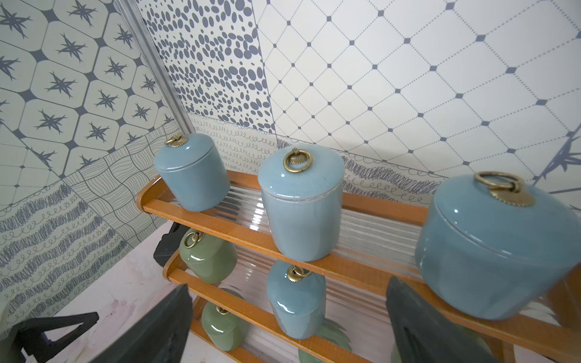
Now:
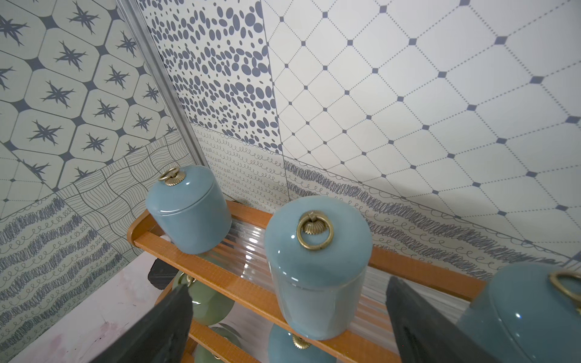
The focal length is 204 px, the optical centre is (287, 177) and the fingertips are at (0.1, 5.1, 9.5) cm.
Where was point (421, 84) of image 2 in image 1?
[390, 51]
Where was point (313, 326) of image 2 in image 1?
[301, 248]
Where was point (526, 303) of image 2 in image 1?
[461, 201]
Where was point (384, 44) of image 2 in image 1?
[357, 17]
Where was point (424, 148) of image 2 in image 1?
[398, 111]
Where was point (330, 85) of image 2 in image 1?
[314, 60]
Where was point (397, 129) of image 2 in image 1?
[374, 95]
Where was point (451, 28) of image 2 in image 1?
out of view
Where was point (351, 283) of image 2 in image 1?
[328, 196]
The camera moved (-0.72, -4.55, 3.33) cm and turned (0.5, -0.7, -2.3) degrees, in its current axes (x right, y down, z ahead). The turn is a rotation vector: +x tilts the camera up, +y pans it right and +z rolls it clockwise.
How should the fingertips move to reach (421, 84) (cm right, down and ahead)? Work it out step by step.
Same point in image 1: (390, 51)
Lens distortion: small, but non-square pixels can throw off triangulation
Depth ≈ 22.5 cm
Right of the camera ≈ 14.8 cm
Down from the camera ≈ -9.6 cm
Offset = (right, down, depth) - fingertips = (14.8, -9.6, 22.5) - (0.1, 5.1, 9.5) = (14.7, -14.7, 13.0) cm
Between the fingers? no
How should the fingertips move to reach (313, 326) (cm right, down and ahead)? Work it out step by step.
Same point in image 1: (301, 248)
Lens distortion: small
With the camera's turn undone = (301, 248) rotated by (-0.5, 0.7, 2.3) degrees = (301, 251)
Parallax in y = 251 - 326 = -75 px
Pixels from centre = 251 - 177 = 74 px
Depth = (focal length · move down - pixels from centre · move ahead) / parallax = (204 · (-4.55) - 74 · 3.33) / (-75) = (-928.2 - 246.42) / (-75) = -1174.62 / (-75) = 15.7 cm
Right of the camera ≈ 2.0 cm
Down from the camera ≈ 10.8 cm
Offset = (right, down, depth) - fingertips = (2.0, 10.8, 15.7) - (0.1, 5.1, 9.5) = (1.9, 5.7, 6.2) cm
Between the fingers? no
